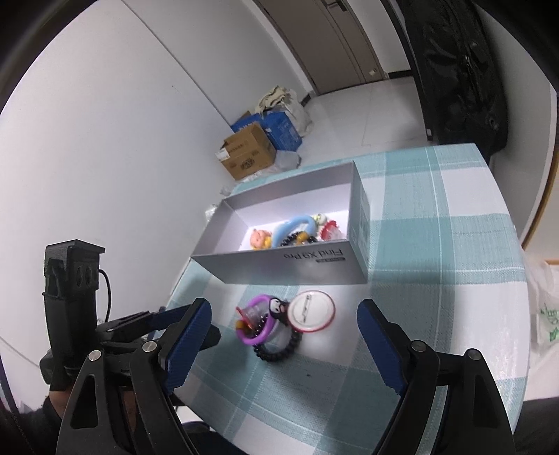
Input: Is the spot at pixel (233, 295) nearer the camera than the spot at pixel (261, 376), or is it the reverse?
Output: The spot at pixel (261, 376)
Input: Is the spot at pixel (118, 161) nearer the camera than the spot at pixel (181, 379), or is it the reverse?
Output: The spot at pixel (181, 379)
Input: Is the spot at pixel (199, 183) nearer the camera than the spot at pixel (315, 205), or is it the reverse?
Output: The spot at pixel (315, 205)
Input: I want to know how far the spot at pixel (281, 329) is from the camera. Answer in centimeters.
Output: 19.2 centimeters
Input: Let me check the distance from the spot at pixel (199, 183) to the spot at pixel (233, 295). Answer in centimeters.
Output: 102.4 centimeters
